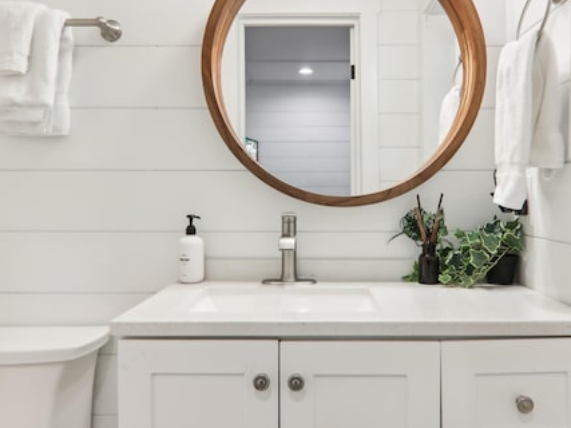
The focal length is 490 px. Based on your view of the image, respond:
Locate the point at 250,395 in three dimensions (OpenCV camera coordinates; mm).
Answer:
(-69, 368, 1027)

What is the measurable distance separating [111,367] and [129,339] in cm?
56

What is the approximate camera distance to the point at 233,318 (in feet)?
3.43

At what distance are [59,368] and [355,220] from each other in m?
0.90

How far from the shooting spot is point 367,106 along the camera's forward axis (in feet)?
4.73

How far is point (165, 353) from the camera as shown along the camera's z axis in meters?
1.04

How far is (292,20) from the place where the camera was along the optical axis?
4.75ft

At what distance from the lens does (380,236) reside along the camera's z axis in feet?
4.89

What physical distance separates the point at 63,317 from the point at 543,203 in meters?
1.42

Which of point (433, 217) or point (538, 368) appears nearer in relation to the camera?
point (538, 368)

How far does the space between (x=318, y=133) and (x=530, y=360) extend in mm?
809

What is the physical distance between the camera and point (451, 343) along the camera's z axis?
1000 mm

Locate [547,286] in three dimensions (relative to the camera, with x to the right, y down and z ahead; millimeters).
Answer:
(668, 186, 1222)

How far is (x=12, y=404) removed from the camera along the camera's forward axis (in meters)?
1.33

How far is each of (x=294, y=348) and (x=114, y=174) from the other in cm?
84

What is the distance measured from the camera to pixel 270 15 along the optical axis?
1.46m

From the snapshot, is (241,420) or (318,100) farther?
(318,100)

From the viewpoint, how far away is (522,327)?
0.98m

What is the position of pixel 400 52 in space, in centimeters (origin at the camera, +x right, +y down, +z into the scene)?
(34, -48, 143)

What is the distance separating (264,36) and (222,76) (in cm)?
17

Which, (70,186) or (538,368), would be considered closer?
(538,368)
